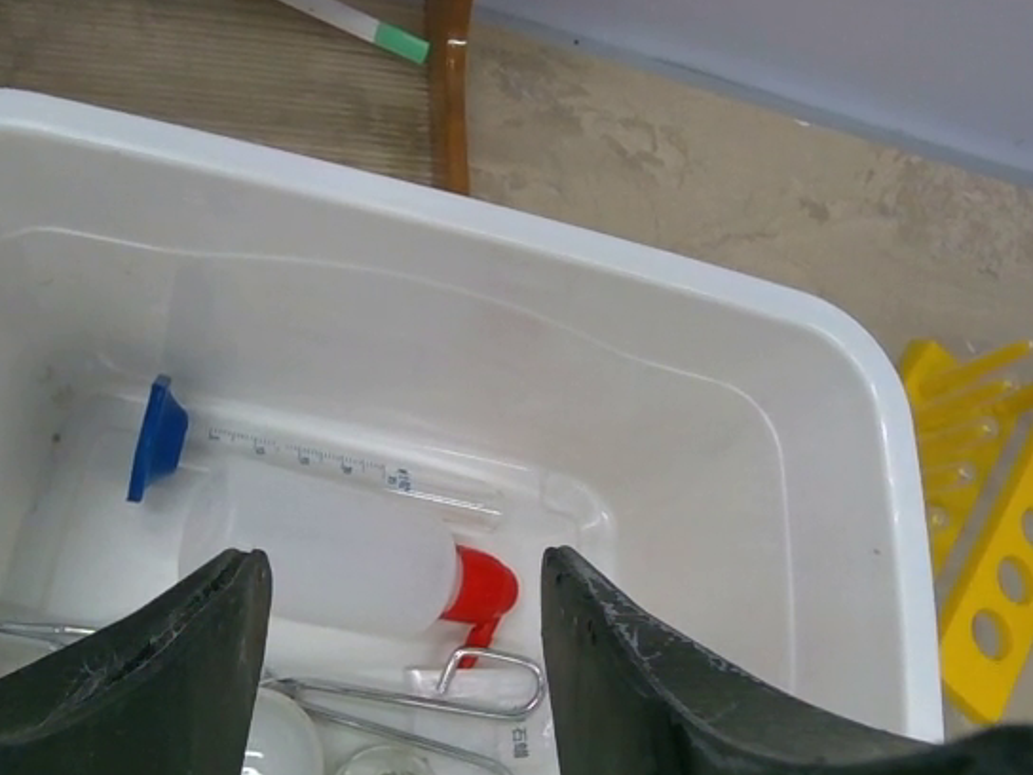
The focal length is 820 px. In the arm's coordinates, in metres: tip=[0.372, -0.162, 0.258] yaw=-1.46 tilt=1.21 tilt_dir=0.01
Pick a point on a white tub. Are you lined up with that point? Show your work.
White tub: at (692, 316)
Going straight down, the gripper lands at: (291, 661)
Gap right in the picture ≈ 0.113 m
Gap up in the picture ≈ 0.103 m
Picture right, in the arm's axes = (cos(yaw), sin(yaw)) = (cos(-1.46), sin(-1.46)) = (0.111, -0.994)
Picture up, in the arm's axes = (-sin(yaw), cos(yaw)) = (0.994, 0.111)
Move = gap right × picture right + gap up × picture up = 0.113 × (0.111, -0.994) + 0.103 × (0.994, 0.111) = (0.115, -0.101) m
Target = tip + move = (0.372, -0.162) + (0.115, -0.101) = (0.487, -0.263) m
Distance to move = √(0.115² + (-0.101)²) = 0.153 m
Lined up (within 0.02 m)? 0.153 ≥ 0.02, so no
